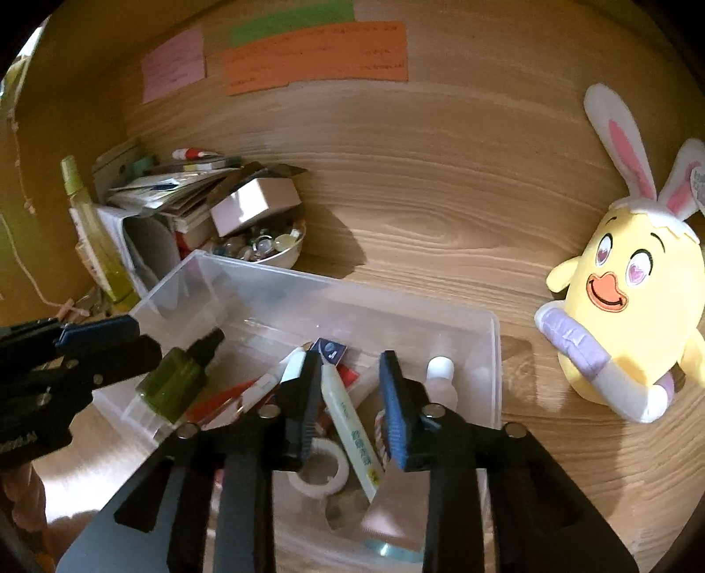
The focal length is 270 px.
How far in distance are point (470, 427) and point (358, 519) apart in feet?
0.377

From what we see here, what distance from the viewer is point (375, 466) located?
13.3 cm

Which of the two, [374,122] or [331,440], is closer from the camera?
[331,440]

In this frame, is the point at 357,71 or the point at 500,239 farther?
the point at 500,239

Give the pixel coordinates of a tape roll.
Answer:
(319, 474)

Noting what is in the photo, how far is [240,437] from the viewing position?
0.066 metres

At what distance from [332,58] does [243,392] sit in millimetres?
298

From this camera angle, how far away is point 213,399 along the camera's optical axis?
166 mm

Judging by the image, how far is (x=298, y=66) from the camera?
0.198m

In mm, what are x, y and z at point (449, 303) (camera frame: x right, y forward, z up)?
(66, 169, -7)

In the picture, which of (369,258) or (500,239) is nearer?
(500,239)

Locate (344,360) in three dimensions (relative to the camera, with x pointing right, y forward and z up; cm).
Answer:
(-0.3, 22.4, -5.7)

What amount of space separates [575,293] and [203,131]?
450mm

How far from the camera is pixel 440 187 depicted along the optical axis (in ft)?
0.795

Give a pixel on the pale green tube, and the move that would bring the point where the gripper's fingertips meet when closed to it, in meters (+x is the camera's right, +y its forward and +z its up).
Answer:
(352, 432), offset (0.002, 0.019, -0.047)

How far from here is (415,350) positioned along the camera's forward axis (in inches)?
8.14

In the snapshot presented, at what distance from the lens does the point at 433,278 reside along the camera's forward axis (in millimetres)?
308

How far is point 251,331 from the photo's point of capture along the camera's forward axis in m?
0.253
